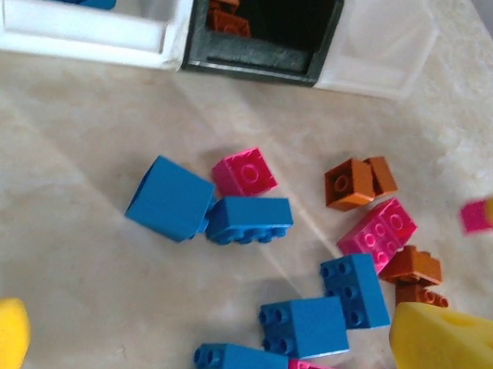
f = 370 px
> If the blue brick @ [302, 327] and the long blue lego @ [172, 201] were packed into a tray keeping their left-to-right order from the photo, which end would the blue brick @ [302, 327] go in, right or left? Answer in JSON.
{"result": "right"}
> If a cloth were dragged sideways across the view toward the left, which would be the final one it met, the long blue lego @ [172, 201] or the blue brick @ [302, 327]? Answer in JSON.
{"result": "the long blue lego"}
